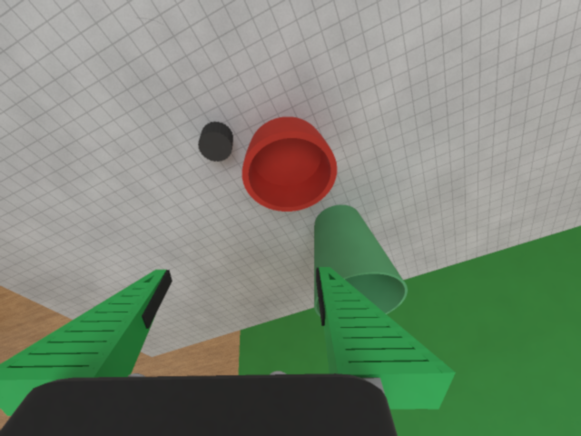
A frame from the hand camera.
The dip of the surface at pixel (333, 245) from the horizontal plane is 81°.
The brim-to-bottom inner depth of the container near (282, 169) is 2 cm.
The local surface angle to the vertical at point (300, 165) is 90°.
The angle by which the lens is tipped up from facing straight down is 43°.
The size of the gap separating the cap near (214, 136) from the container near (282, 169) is 1 cm.
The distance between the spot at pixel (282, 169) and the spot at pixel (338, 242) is 7 cm.
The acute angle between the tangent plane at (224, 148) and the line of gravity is 90°.
